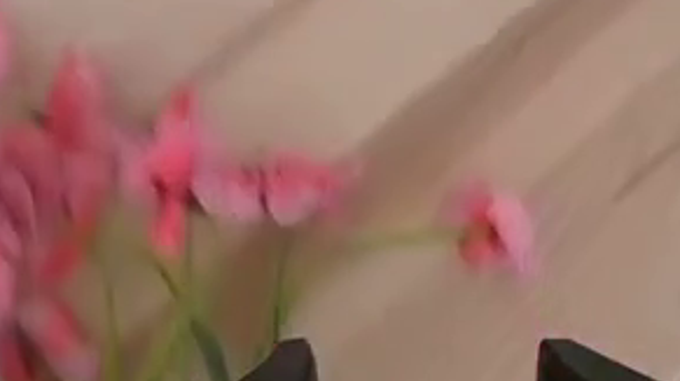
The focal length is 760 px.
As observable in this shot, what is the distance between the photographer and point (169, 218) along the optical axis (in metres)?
0.183

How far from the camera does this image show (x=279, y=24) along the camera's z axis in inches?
8.95

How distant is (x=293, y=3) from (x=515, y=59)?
0.073 metres

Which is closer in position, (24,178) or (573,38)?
(24,178)

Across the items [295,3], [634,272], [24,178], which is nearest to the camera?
[24,178]

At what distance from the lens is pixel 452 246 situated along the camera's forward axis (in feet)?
0.803

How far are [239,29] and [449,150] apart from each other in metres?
0.075

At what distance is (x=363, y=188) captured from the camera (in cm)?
23.7

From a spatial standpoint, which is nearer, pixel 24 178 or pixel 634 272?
pixel 24 178

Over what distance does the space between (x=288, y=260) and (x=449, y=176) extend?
0.058 meters

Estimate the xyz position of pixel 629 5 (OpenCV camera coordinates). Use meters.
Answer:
(0.096, -0.061, 0.254)

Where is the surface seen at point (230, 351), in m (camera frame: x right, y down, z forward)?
(-0.034, 0.050, 0.230)

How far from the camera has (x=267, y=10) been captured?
0.226m

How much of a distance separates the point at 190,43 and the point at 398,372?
0.396 feet

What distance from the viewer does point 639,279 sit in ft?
0.860

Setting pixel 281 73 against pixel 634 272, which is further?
pixel 634 272

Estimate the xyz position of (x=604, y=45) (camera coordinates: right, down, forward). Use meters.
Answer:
(0.087, -0.047, 0.252)

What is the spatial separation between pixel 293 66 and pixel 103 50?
54mm

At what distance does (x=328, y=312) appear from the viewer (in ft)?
0.776

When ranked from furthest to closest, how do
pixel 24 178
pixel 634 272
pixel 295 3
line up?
pixel 634 272 → pixel 295 3 → pixel 24 178

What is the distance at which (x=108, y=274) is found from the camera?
0.218 meters

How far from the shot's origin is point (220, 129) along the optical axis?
225 mm
